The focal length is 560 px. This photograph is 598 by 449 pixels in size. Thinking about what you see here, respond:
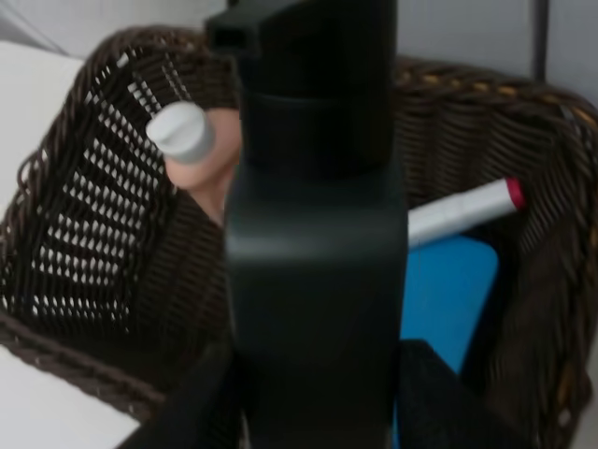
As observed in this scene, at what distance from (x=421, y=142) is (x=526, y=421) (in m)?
0.168

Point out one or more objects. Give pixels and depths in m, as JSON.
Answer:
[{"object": "bottle", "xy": [319, 253], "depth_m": 0.088}]

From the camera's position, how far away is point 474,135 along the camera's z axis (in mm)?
320

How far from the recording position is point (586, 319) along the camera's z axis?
0.249 m

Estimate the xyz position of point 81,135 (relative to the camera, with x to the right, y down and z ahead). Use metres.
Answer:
(-0.151, -0.066, 0.399)

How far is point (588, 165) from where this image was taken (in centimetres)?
27.6

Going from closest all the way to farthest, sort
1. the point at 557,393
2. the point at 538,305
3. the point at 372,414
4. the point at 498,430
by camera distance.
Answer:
1. the point at 498,430
2. the point at 372,414
3. the point at 557,393
4. the point at 538,305

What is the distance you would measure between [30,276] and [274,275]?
0.331m

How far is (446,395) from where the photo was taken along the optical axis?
92 mm

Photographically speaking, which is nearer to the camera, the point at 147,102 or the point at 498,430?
the point at 498,430

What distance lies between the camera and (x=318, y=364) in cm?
10.2

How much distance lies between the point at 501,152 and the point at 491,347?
11.1cm

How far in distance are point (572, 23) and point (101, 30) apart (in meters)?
0.363

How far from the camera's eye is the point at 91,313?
1.342 feet

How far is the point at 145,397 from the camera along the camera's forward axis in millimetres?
286

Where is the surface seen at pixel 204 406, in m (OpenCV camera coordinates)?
(-0.015, 0.029, 0.091)

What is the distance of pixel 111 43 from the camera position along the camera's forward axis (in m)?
0.387

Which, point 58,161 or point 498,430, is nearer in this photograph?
point 498,430
